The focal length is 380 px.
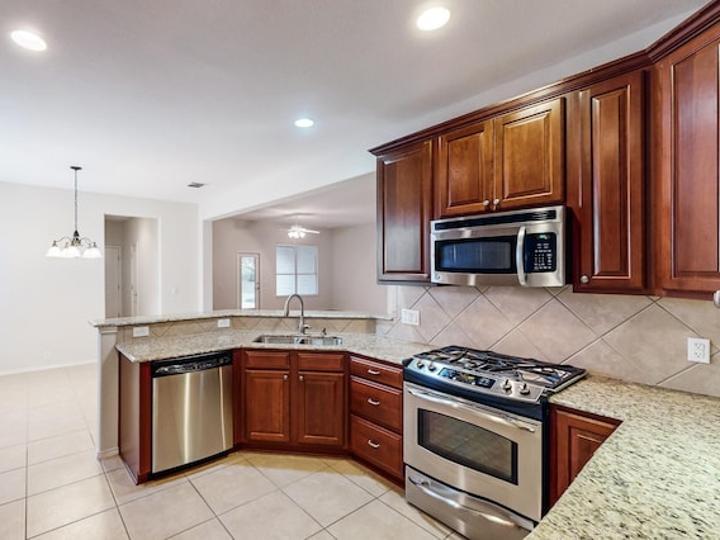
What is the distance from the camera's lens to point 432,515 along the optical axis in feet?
7.21

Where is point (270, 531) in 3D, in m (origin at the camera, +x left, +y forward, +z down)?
(0.50, 2.13, 1.47)

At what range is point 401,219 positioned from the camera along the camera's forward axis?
2.70 m

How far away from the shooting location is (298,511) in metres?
2.31

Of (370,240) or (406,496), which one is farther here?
(370,240)

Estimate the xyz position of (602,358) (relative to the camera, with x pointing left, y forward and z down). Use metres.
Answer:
(-1.35, 2.06, 0.49)

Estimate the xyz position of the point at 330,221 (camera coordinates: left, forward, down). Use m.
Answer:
(0.68, 8.77, -1.14)

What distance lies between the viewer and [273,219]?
8.60 m

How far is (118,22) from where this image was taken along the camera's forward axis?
1810mm

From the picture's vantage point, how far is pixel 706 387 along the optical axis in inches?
68.1

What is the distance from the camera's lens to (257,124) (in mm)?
3098

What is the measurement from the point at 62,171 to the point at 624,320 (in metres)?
5.81

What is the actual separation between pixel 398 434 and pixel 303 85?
7.72 ft

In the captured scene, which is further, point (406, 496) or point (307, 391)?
point (307, 391)

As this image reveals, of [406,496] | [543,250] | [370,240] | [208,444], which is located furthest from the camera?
[370,240]

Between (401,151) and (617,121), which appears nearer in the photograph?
(617,121)

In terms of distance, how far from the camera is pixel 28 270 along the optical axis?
5363 mm

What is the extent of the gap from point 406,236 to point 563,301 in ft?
3.55

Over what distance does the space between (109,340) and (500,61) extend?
338 centimetres

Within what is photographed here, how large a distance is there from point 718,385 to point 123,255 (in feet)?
29.6

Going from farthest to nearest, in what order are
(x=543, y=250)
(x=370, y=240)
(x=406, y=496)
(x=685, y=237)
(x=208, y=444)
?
(x=370, y=240), (x=208, y=444), (x=406, y=496), (x=543, y=250), (x=685, y=237)

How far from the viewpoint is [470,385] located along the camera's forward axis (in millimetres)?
1978

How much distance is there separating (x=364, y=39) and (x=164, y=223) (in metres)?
5.54
